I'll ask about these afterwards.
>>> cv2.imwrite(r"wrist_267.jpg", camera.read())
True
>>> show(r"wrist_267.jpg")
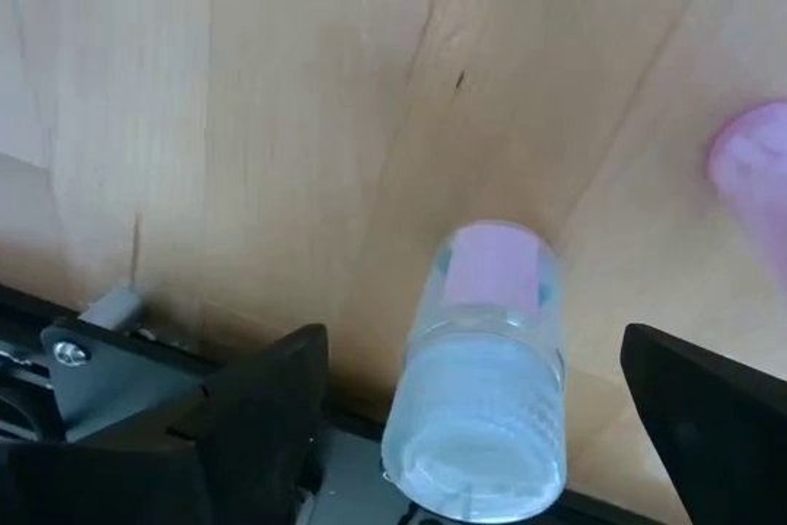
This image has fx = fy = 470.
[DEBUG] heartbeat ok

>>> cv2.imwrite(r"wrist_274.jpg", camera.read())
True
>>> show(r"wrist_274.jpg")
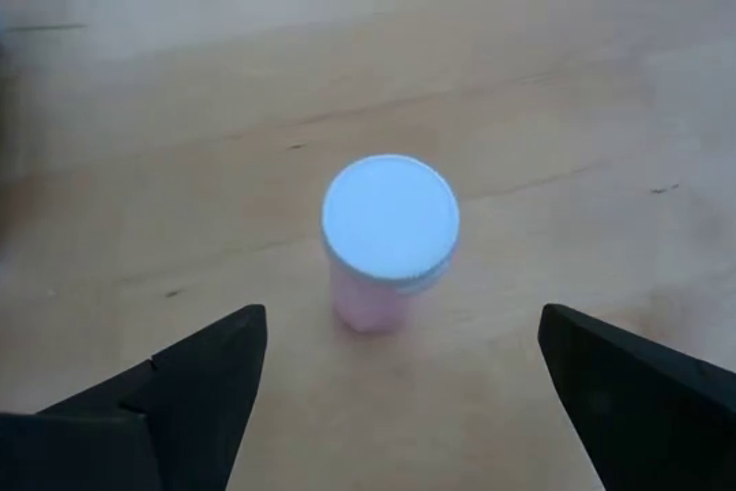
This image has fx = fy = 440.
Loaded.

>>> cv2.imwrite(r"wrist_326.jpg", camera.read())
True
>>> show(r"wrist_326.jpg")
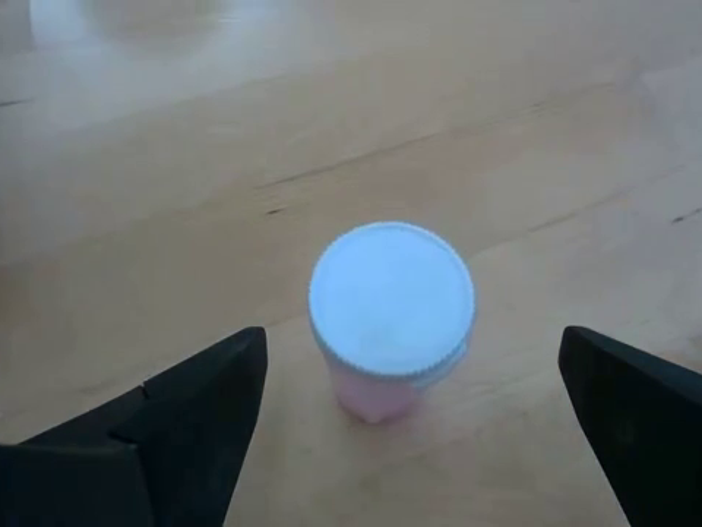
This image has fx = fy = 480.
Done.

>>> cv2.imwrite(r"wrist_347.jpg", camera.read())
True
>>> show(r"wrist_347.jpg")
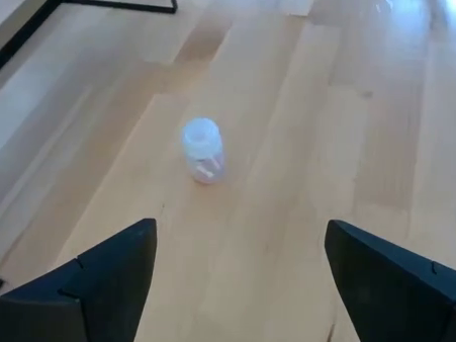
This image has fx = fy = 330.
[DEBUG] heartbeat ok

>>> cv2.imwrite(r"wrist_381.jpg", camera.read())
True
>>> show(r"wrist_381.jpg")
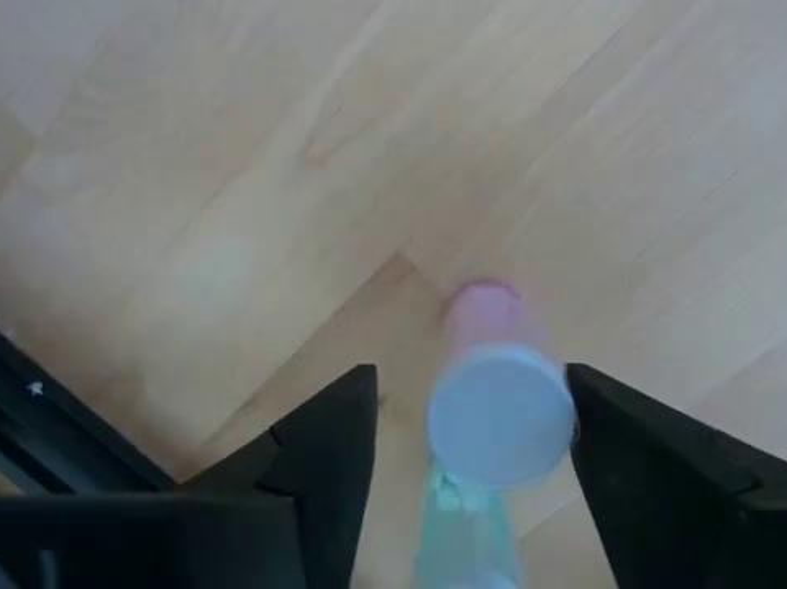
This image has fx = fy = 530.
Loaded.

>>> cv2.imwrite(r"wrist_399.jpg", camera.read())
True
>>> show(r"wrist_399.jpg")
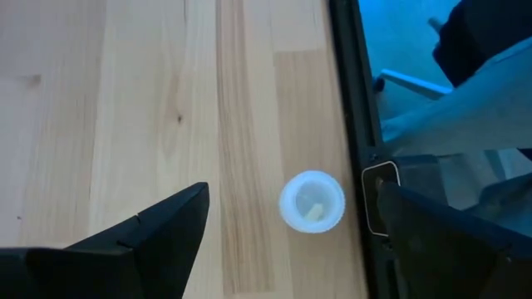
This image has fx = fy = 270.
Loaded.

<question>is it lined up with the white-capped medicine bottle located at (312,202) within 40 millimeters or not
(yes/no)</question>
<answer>Yes.</answer>
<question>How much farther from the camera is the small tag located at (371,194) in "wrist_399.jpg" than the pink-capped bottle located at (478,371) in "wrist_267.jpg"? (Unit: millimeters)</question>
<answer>94 millimeters.</answer>
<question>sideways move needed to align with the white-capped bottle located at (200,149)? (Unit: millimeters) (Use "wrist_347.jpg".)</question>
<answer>19 millimeters to the left.</answer>
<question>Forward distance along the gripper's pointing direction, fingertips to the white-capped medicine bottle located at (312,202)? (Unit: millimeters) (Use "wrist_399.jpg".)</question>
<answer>About 25 millimeters.</answer>
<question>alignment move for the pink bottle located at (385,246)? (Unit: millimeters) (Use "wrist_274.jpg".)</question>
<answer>4 millimeters to the left and 27 millimeters up.</answer>
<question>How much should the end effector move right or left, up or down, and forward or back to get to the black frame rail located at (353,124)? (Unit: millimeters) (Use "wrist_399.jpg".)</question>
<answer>57 millimeters to the right, 3 millimeters up and 110 millimeters forward.</answer>
